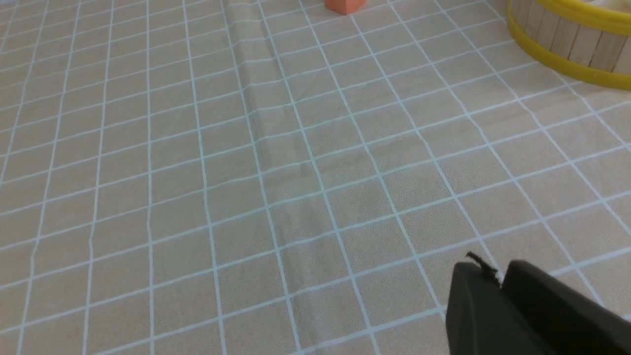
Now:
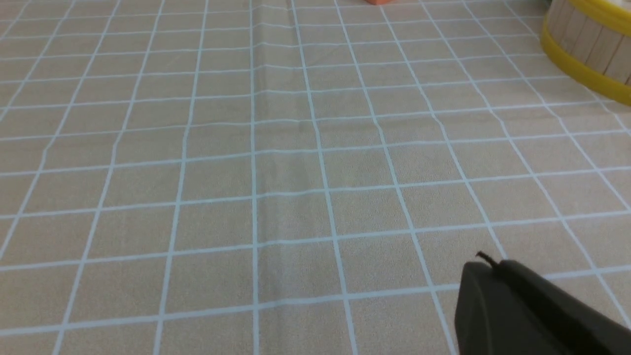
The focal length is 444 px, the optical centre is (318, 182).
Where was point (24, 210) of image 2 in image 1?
[90, 300]
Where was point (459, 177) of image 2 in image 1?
[449, 194]
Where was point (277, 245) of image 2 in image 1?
[305, 293]
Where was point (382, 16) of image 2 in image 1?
[354, 27]
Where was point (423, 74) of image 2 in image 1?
[402, 88]
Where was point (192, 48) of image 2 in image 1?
[188, 103]
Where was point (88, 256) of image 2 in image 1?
[155, 333]
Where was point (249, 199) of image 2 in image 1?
[273, 252]
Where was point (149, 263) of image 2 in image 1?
[205, 330]
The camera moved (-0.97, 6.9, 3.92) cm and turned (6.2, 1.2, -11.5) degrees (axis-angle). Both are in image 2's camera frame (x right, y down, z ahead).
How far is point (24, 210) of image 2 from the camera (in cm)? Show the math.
Match in image 1: (90, 300)
Lens distortion: small
With the camera's turn undone = (90, 300) rotated by (-6.2, -1.2, 11.5) degrees = (46, 303)
Disparity in y = 303 - 210 = 93 px
Pixels from centre = 303 - 182 = 121 px
Depth = (focal length * move down - pixels from centre * move ahead) / disparity = (444 * 6.9 - 121 * 3.92) / 93 = (3063.6 - 474.32) / 93 = 2589.28 / 93 = 27.8 cm
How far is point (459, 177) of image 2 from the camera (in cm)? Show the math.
Match in image 1: (449, 194)
Lens distortion: small
With the camera's turn undone = (449, 194) rotated by (-6.2, -1.2, 11.5) degrees = (431, 267)
Disparity in y = 267 - 177 = 90 px
Pixels from centre = 267 - 182 = 85 px
Depth = (focal length * move down - pixels from centre * move ahead) / disparity = (444 * 6.9 - 85 * 3.92) / 90 = (3063.6 - 333.2) / 90 = 2730.4 / 90 = 30.3 cm
